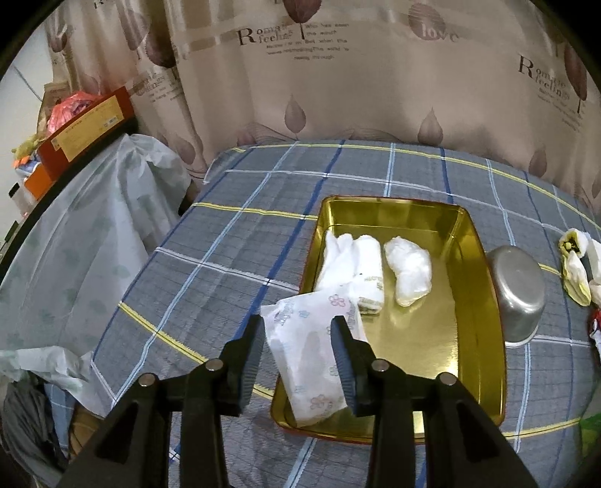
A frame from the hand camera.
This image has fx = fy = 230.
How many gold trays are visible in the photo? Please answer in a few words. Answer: One gold tray
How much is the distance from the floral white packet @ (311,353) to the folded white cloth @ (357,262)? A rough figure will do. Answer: Approx. 10 centimetres
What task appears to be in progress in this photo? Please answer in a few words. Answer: Handling a white packet at a tray
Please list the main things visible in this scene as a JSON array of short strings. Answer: ["gold tray", "floral white packet", "white cloth-like items", "metal bowl", "plaid cloth", "curtain", "black gripper jaws"]
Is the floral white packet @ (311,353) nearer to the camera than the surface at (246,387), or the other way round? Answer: The surface at (246,387)
